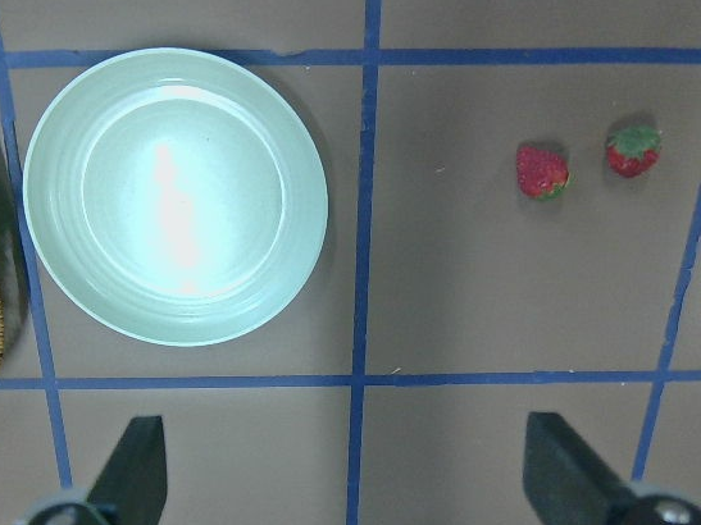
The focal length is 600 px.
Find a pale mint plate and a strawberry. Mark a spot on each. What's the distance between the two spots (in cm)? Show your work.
Pale mint plate: pixel (176, 193), depth ≈ 40.7 cm
Strawberry: pixel (633, 147), depth ≈ 38.1 cm
Difference in the image plane ≈ 29.8 cm
Depth difference = 40.7 - 38.1 = 2.6 cm
Straight-line distance = sqrt(difference in the image plane^2 + depth difference^2) = sqrt(29.8^2 + 2.6^2) = 29.9 cm
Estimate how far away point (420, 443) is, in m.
0.490
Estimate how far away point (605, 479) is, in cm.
11.1
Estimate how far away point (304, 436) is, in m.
0.485
